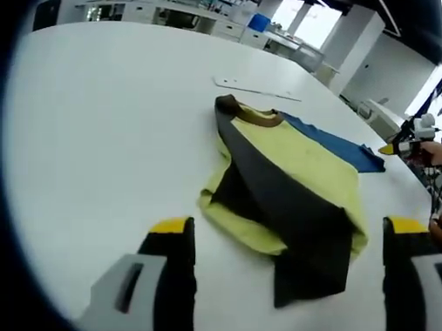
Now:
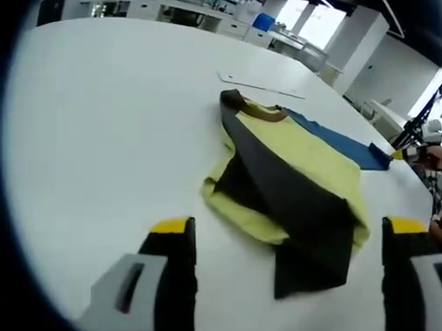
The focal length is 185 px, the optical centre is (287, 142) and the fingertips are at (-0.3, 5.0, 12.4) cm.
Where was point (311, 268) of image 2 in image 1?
[310, 277]
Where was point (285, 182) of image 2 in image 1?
[281, 189]
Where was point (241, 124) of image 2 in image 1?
[237, 130]
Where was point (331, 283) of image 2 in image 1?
[330, 291]
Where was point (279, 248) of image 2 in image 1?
[278, 259]
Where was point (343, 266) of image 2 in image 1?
[341, 274]
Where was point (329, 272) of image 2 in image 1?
[328, 280]
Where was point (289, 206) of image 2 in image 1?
[285, 212]
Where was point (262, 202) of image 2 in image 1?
[258, 209]
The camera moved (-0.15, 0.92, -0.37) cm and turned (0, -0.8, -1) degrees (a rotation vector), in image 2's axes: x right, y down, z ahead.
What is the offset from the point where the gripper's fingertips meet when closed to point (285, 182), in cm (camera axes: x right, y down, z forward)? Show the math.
In image 1: (281, 189)
Lens distortion: small
With the camera's turn undone = (281, 189) rotated by (0, 0.8, 1) degrees = (283, 189)
Disparity in y = 189 - 182 = 7 px, too small to triangulate
Depth by eye ≈ 19.6 cm
Right of the camera = (x - centre x) × depth / focal length = (285 - 287) × 19.6 / 185 = -0.2 cm
Down from the camera = (y - centre y) × depth / focal length = (182 - 142) × 19.6 / 185 = 4.2 cm
Offset = (right, down, depth) - fingertips = (-0.2, 4.2, 19.6) - (-0.3, 5.0, 12.4) = (0.1, -0.8, 7.2) cm
Would closing now pinch that exact spot? no
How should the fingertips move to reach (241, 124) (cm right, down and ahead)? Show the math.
In image 1: (237, 130)
Lens distortion: small
With the camera's turn undone = (237, 130) rotated by (0, 0.8, 1) degrees = (240, 129)
Disparity in y = 129 - 124 = 5 px, too small to triangulate
Depth by eye ≈ 26.7 cm
Right of the camera ≈ -6.7 cm
Down from the camera ≈ -2.8 cm
Offset = (right, down, depth) - fingertips = (-6.7, -2.8, 26.7) - (-0.3, 5.0, 12.4) = (-6.4, -7.8, 14.3) cm
Would closing now pinch that exact spot? no
